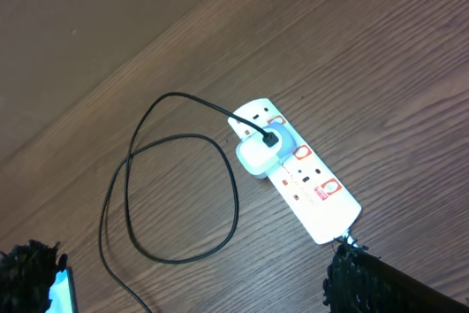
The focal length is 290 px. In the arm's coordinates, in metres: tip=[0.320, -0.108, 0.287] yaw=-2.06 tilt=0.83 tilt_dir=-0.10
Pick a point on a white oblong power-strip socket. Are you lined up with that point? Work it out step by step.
White oblong power-strip socket: pixel (320, 201)
Where the gripper would land if it went straight down: (286, 251)
Error right in the image ≈ 0.045 m
Error up in the image ≈ 0.056 m
Image right, in the arm's axes = (cos(yaw), sin(yaw)) = (cos(-2.06), sin(-2.06)) = (-0.470, -0.883)
Image up, in the arm's axes = (-sin(yaw), cos(yaw)) = (0.883, -0.470)
Move = error right × image right + error up × image up = 0.045 × (-0.470, -0.883) + 0.056 × (0.883, -0.470) = (0.028, -0.066) m
New position = tip + move = (0.320, -0.108) + (0.028, -0.066) = (0.348, -0.174) m
Distance to move = √(0.028² + (-0.066)²) = 0.072 m
Lined up (within 0.02 m)? 0.072 ≥ 0.02, so no
